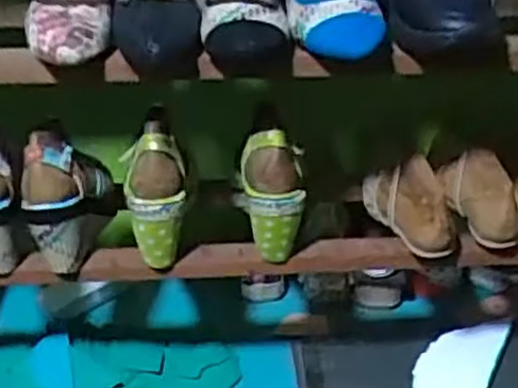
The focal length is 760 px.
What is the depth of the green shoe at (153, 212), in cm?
82.6
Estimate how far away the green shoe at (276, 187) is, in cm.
83.0
